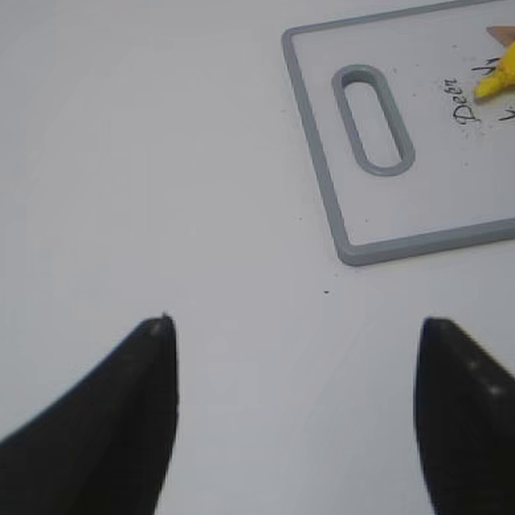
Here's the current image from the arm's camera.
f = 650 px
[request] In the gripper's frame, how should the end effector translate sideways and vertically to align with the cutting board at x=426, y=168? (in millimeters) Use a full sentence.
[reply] To center the cutting board at x=426, y=168 on the tool axis, the gripper moves 90 millimeters to the right and 60 millimeters down.
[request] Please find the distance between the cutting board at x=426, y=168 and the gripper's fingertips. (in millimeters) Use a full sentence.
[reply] The gap from the gripper tips to the cutting board at x=426, y=168 is around 323 millimeters.
